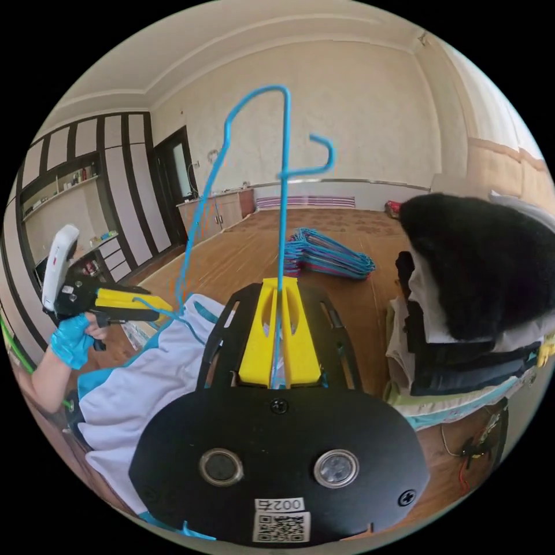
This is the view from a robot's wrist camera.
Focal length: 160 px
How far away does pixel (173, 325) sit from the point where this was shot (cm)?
45.8 centimetres
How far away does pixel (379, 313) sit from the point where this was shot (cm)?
46.3 centimetres
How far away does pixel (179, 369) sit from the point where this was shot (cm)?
34.0 centimetres
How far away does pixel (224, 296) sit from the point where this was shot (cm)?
60.7 centimetres
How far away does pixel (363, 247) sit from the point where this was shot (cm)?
87.9 centimetres
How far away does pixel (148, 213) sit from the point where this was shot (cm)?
239.2 centimetres
